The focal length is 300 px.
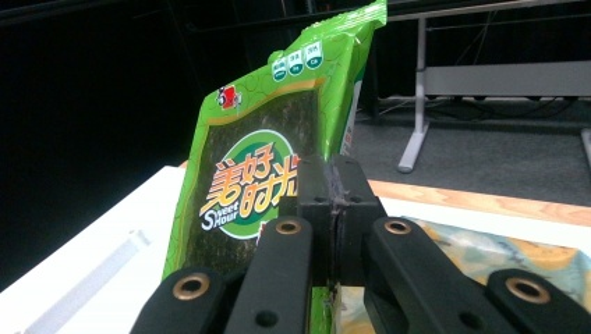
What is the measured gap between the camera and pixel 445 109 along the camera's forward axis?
6.087 ft

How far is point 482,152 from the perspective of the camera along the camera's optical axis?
4.833ft

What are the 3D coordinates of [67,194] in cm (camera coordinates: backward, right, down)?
(-104.5, -78.9, 9.2)

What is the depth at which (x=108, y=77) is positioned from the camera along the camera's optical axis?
3.678 ft

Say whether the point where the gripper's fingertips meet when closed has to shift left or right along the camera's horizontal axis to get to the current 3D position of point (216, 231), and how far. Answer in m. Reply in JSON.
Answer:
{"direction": "left", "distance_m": 0.044}

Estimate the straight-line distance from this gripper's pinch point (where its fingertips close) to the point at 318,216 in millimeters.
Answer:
34

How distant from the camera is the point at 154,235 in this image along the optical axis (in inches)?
18.06

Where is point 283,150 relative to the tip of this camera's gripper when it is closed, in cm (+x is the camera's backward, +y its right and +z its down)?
(-1.3, -1.3, -1.5)

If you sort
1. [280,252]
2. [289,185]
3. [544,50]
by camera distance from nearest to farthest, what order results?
[280,252] → [289,185] → [544,50]

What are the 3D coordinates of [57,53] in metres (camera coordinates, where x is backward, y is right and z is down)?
(-0.969, -0.763, -0.369)

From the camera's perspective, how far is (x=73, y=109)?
3.373 feet

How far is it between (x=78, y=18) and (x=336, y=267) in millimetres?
1301

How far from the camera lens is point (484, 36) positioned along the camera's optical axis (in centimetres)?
142.6

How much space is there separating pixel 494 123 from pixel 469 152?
336 millimetres

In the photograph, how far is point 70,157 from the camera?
103.6 centimetres

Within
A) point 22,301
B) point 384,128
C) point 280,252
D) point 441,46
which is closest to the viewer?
point 280,252

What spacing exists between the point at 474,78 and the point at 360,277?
162.1 centimetres

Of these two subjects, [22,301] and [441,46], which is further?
[441,46]

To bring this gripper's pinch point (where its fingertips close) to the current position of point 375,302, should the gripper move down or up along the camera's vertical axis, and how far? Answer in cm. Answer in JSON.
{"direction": "down", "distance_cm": 2.5}

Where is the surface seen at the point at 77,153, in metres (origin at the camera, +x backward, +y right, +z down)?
(-1.056, -0.763, -0.049)

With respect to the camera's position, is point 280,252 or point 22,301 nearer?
point 280,252

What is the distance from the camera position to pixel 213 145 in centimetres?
16.8

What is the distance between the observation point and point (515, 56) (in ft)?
4.52

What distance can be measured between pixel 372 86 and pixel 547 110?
969 millimetres

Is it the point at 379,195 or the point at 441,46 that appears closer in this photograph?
the point at 379,195

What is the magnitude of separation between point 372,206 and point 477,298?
0.03 metres

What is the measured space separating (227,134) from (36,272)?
0.51 m
